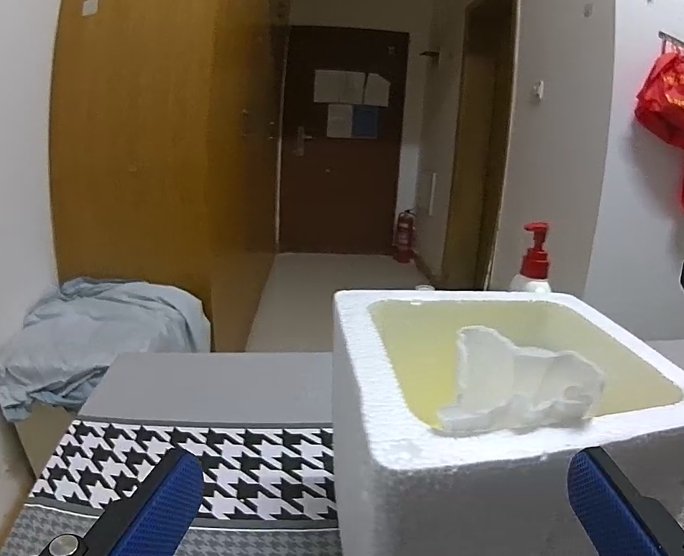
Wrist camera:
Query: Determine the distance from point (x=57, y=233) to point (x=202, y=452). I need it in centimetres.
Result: It comes to 133 cm.
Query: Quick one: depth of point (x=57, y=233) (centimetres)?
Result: I'd say 131 cm.
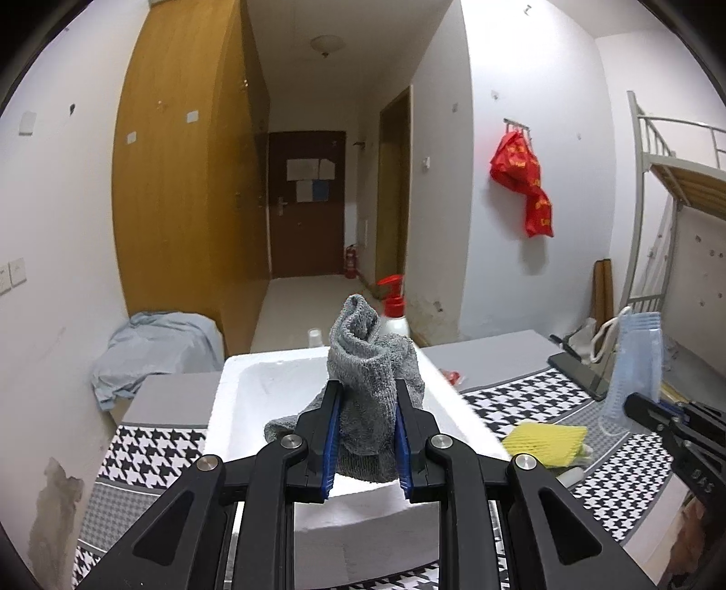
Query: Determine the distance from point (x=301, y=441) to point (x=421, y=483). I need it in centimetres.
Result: It comes to 4 cm.
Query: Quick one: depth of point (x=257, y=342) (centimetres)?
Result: I'd say 210 cm.
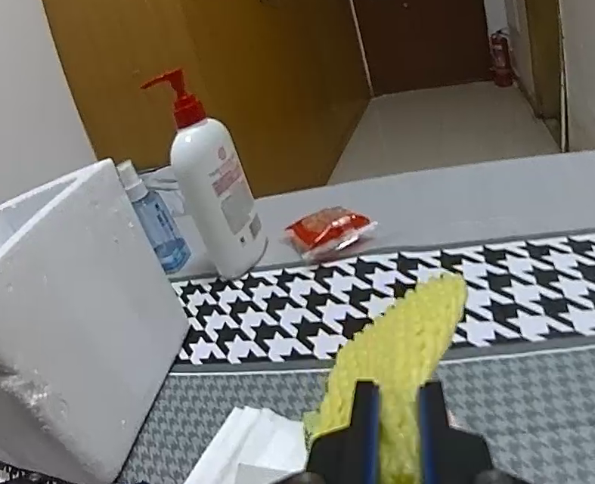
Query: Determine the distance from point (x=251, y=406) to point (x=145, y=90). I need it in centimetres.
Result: It comes to 145 cm.
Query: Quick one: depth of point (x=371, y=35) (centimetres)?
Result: I'd say 352 cm.
